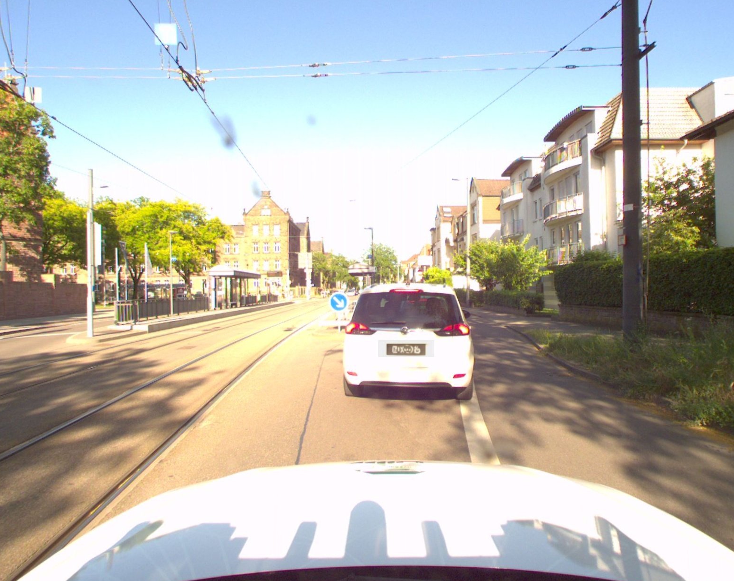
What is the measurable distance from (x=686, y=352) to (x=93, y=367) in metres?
11.0

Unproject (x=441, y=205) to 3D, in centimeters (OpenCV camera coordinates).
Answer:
(1143, -1259, 6866)

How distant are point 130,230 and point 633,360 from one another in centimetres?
5780

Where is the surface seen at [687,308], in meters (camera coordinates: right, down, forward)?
(8.21, 0.45, 11.43)

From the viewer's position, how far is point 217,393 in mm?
7075

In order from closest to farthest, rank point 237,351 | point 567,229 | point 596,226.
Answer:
point 237,351 < point 596,226 < point 567,229

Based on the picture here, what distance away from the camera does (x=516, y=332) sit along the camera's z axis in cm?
1625

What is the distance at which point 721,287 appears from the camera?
10108 mm

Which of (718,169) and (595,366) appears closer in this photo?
(595,366)

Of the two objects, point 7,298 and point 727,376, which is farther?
point 7,298

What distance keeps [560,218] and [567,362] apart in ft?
66.1

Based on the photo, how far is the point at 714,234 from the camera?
1789 centimetres

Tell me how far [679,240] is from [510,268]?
12237 millimetres

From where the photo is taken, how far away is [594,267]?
623 inches

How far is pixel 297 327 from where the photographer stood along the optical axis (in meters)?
19.3

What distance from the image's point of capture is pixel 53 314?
30.4m

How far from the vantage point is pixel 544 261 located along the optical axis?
27837 mm

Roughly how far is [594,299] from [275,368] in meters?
12.0

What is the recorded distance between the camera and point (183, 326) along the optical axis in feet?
69.0

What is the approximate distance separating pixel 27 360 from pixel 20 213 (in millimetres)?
27734

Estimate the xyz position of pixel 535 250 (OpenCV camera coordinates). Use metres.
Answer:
(10.74, -2.49, 28.74)

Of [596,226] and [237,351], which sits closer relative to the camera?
[237,351]

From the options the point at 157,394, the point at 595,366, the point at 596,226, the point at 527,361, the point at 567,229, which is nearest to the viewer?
the point at 157,394
